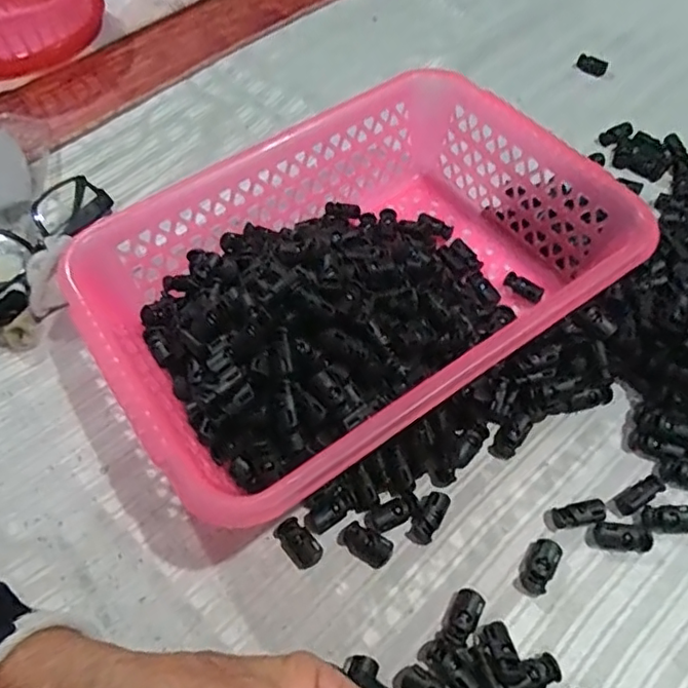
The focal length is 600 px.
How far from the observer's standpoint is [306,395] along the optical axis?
12.09 inches

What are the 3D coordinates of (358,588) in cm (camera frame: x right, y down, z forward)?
(0.8, 12.8, 31.2)

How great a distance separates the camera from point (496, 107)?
0.399 metres

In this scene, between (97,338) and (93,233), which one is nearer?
(97,338)

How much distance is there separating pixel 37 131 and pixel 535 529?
52.5 cm

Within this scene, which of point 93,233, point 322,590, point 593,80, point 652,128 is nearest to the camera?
point 322,590

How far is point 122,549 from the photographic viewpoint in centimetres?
32.9

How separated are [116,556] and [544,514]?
23.6 cm

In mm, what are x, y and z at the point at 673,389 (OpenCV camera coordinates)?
(188, 26, 340)

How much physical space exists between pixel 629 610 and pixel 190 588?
0.226m

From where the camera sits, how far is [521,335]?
30.2cm

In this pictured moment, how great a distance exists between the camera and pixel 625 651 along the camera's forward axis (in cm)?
28.9

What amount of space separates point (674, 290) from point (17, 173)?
497mm

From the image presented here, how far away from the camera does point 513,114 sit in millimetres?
392

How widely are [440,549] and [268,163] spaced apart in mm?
259

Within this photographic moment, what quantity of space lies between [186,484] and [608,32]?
0.571 m

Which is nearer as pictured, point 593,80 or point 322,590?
point 322,590

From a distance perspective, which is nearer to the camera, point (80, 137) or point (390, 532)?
point (390, 532)

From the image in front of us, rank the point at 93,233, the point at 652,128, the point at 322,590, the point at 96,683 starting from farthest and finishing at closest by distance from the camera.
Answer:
the point at 652,128 → the point at 93,233 → the point at 322,590 → the point at 96,683

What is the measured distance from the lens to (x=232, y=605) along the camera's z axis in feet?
1.019

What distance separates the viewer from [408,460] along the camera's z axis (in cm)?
33.1

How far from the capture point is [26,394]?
1.274ft

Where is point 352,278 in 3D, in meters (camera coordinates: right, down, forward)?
(0.005, -0.036, 0.332)
